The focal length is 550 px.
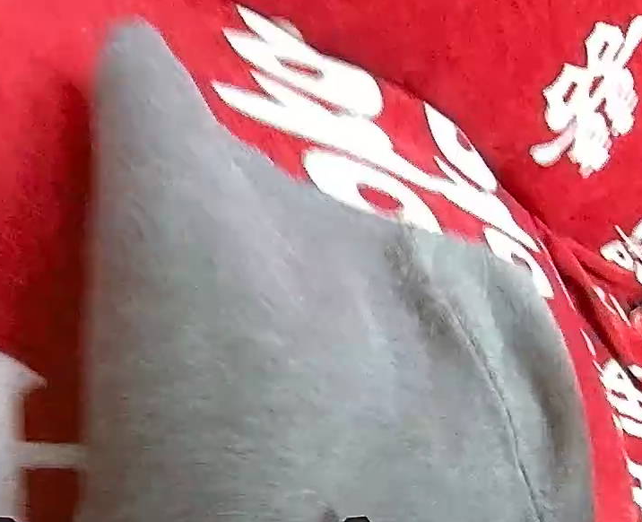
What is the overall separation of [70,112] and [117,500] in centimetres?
18.2

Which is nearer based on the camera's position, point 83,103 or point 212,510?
point 212,510

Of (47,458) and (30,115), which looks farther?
(30,115)

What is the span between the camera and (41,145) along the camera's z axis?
0.661ft

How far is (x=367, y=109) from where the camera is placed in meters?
0.424

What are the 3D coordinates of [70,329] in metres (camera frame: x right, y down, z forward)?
(-0.077, 0.020, 0.159)

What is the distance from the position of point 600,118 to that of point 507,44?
0.164 meters

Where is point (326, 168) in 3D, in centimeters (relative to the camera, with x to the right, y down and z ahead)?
(0.5, -5.6, 33.3)

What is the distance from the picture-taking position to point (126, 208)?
0.489ft

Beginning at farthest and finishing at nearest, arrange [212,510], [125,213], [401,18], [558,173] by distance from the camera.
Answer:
[558,173]
[401,18]
[125,213]
[212,510]

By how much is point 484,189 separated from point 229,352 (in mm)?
450

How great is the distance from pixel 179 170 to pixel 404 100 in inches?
13.71

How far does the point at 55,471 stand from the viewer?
5.13 inches

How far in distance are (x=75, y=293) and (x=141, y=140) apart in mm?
55

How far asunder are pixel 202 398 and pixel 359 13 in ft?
1.220

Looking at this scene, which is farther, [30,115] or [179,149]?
[30,115]

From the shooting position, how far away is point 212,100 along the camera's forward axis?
30.7 centimetres

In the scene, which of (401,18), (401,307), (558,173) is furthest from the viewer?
(558,173)

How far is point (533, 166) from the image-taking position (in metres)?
0.577

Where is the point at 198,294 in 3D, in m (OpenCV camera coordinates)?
(-0.031, 0.008, 0.138)

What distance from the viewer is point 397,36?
431 millimetres

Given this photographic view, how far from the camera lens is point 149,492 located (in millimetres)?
106

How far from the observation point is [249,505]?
0.360 ft
